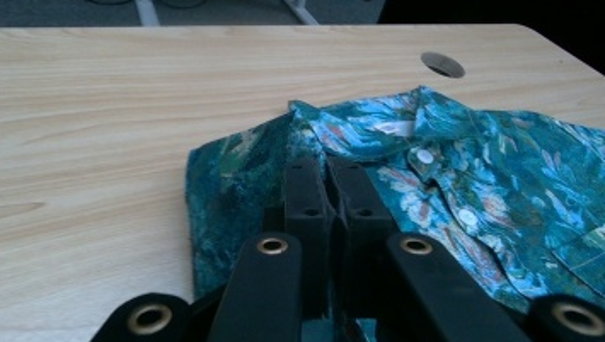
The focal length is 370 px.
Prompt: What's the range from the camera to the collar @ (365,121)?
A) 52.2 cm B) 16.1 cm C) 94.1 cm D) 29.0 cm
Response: D

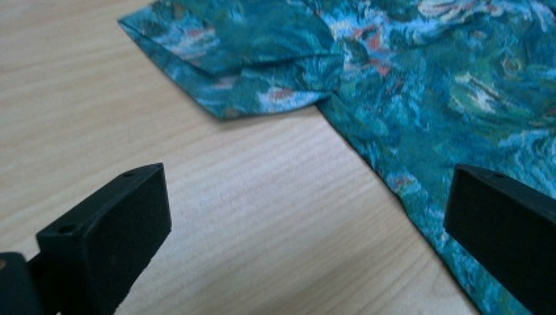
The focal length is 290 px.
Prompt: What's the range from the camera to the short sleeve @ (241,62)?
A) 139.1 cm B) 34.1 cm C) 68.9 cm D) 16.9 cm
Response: D

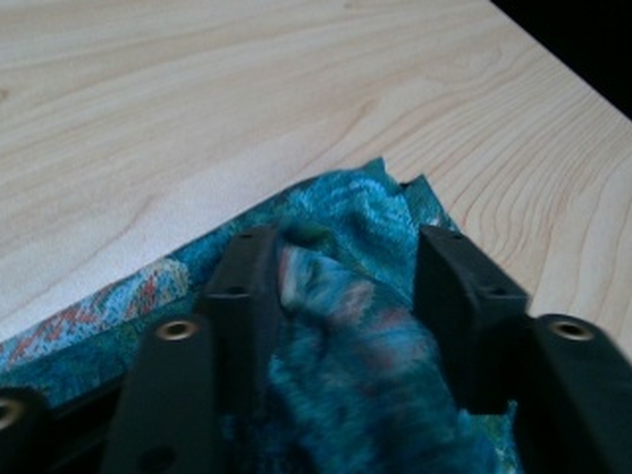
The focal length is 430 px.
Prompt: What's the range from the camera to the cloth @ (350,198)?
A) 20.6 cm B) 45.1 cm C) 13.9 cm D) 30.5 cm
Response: C

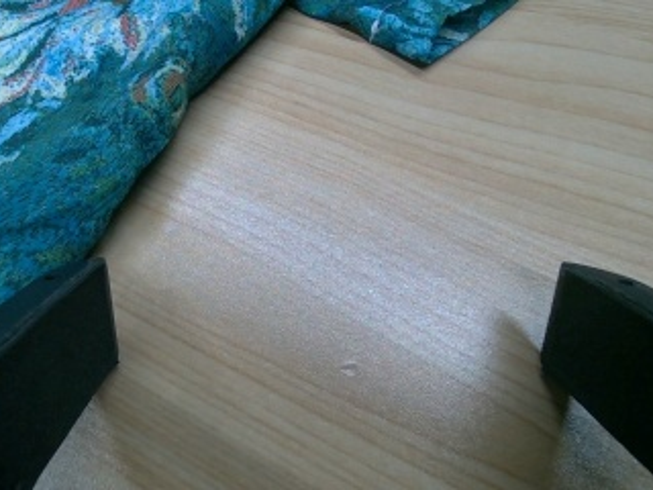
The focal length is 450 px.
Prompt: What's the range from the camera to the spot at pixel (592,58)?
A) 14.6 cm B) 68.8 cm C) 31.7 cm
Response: A

